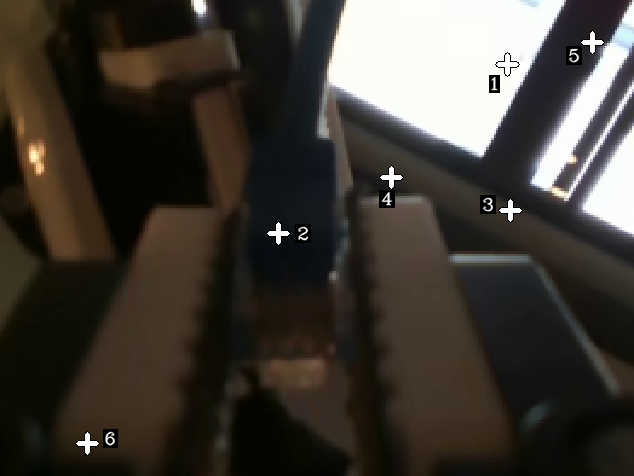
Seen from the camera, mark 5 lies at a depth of 2.0 m.
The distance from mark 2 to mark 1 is 2.1 m.
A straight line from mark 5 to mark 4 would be 0.6 m long.
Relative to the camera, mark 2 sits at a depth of 0.1 m.
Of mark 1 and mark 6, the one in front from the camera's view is mark 6.
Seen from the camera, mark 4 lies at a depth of 2.0 m.
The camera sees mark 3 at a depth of 2.0 m.
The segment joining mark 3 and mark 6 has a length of 2.0 m.
